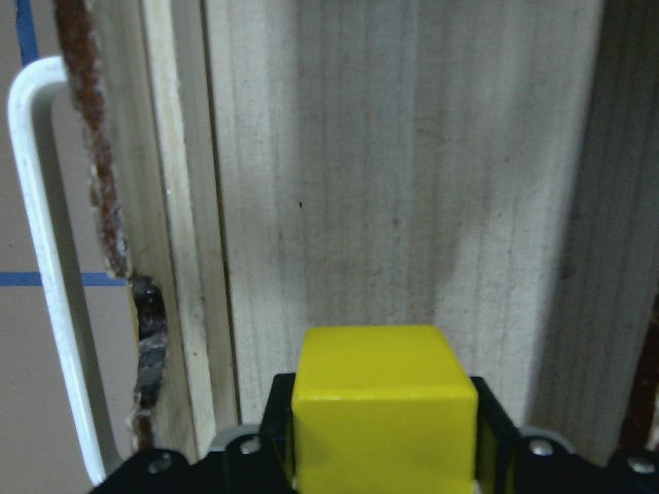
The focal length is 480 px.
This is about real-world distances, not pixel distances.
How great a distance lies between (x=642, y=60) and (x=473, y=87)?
64 mm

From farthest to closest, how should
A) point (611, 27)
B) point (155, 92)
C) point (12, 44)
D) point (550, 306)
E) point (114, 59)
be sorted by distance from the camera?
point (12, 44)
point (550, 306)
point (611, 27)
point (155, 92)
point (114, 59)

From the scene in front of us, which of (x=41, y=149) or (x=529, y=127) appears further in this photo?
(x=529, y=127)

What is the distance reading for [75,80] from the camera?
10.8 centimetres

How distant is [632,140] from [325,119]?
4.74 inches

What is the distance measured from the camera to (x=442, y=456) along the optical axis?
12.7 cm

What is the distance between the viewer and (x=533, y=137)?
18.5 cm

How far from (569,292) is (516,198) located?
0.166ft

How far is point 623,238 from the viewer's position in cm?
19.9

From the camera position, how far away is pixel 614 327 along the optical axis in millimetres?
212

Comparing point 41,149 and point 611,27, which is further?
point 611,27

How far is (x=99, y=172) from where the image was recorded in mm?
115

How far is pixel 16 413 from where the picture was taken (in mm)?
342

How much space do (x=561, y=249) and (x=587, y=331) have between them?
0.043 meters

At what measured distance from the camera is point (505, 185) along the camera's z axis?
19.0cm

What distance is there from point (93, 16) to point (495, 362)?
19.8 cm

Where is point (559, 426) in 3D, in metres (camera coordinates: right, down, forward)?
(0.109, 0.085, 0.229)

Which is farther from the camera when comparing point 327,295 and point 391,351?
point 327,295

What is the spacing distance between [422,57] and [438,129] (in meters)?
0.027

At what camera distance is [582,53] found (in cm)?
17.5

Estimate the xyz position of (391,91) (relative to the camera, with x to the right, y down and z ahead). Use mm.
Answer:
(22, -59, 177)

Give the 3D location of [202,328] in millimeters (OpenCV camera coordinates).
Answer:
(-45, 28, 164)

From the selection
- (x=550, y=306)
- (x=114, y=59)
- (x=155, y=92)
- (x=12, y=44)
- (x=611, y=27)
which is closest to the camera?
(x=114, y=59)
